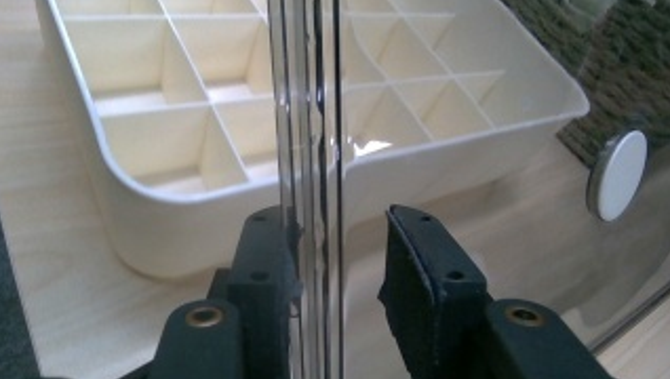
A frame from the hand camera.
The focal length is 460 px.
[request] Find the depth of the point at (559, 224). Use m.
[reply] Estimated at 0.349 m.
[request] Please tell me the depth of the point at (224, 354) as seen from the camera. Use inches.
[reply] It's roughly 2.3 in from the lens.
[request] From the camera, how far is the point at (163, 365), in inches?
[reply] 2.3 in.
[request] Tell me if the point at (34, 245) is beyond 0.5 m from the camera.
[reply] no
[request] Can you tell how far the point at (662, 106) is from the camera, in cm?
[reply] It's 36.1 cm away.
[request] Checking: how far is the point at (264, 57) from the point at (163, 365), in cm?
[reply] It comes to 25.4 cm.
